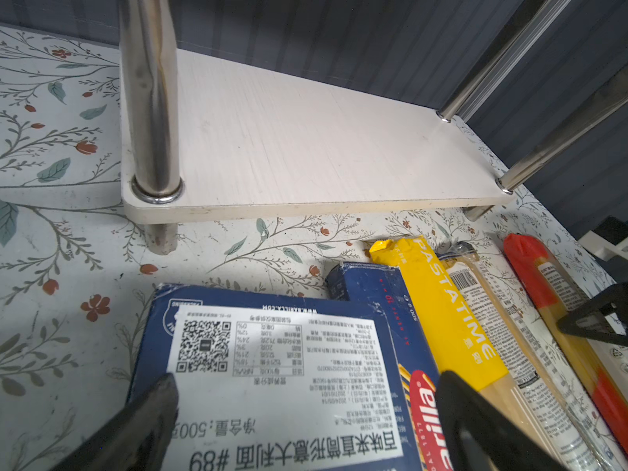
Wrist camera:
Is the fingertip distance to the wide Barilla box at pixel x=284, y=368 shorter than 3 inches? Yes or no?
Yes.
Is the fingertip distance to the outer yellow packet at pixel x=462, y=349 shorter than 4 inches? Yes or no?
No.
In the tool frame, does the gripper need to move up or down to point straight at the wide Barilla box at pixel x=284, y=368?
Down.
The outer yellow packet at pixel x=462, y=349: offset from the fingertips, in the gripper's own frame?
Right by 5.8 inches, down by 4.3 inches, forward by 4.4 inches.
